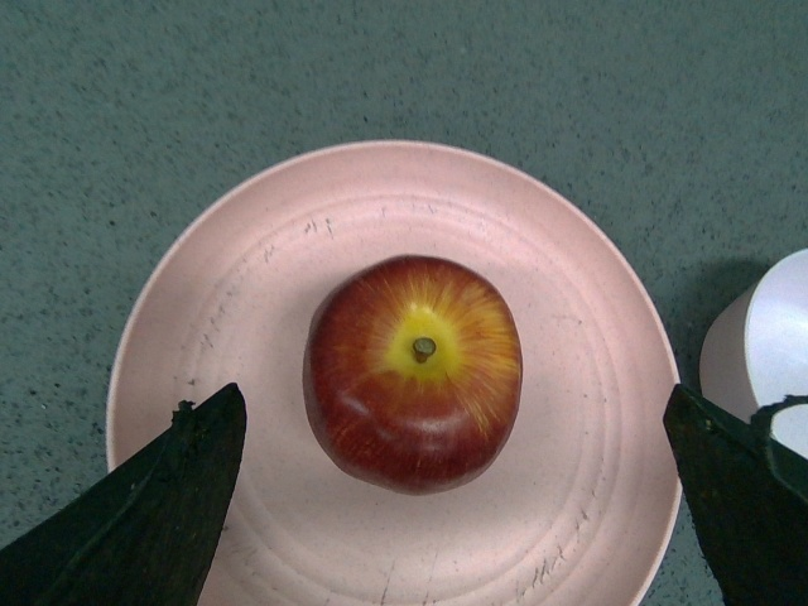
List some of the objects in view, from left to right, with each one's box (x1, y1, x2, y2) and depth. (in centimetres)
- pink plate: [107, 141, 680, 606], 21.0 cm
- red apple: [303, 256, 521, 494], 14.8 cm
- white cup: [699, 249, 808, 441], 25.5 cm

